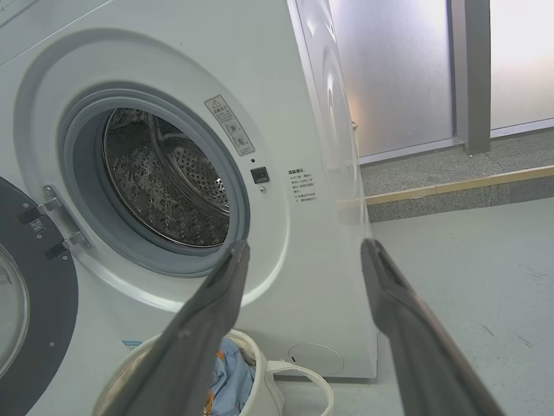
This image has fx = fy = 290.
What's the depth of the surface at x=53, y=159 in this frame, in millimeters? 499 mm
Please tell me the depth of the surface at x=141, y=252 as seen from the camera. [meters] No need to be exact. 0.57 m
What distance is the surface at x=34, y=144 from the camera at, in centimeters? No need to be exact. 49 cm
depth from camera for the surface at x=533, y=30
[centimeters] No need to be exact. 91 cm
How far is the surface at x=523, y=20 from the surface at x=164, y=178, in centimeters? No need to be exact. 134 cm
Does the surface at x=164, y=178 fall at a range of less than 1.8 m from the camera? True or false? True
